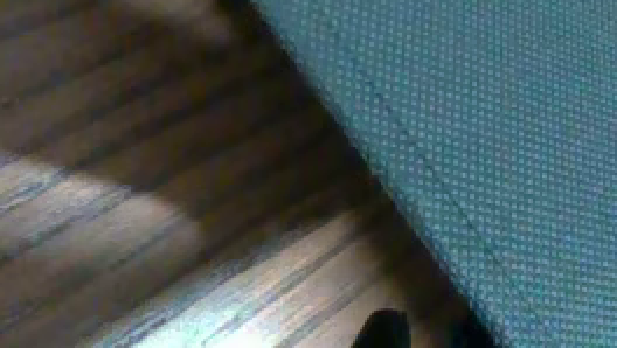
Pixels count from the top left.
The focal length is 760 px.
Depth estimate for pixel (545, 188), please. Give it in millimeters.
80 millimeters
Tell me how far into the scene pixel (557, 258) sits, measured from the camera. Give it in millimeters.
78 millimeters
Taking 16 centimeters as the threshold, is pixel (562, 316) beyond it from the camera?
nope
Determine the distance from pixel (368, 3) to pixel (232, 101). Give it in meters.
0.036 meters
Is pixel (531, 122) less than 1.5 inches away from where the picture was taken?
nope
